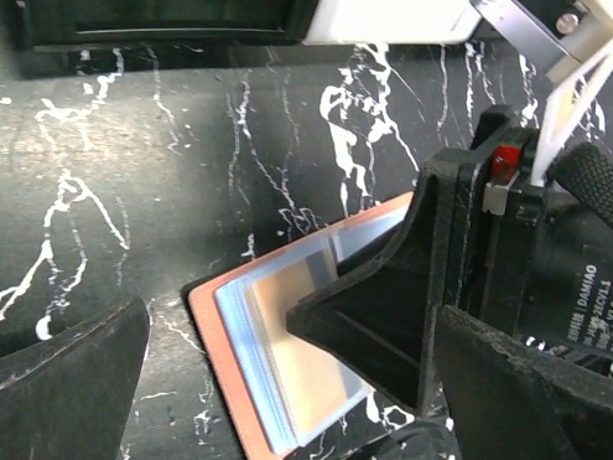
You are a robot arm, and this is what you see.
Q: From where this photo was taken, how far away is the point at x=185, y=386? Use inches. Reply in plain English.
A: It's 9.0 inches away.
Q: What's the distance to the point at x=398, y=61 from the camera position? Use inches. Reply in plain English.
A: I'd say 12.2 inches.
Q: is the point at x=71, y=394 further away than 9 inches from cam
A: No.
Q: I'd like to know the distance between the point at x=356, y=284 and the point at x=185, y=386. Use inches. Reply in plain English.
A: The distance is about 3.9 inches.
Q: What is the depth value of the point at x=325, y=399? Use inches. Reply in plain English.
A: It's 10.5 inches away.
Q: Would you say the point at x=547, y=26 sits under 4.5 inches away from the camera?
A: No.
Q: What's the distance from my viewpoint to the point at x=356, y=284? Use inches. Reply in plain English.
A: 7.7 inches from the camera.
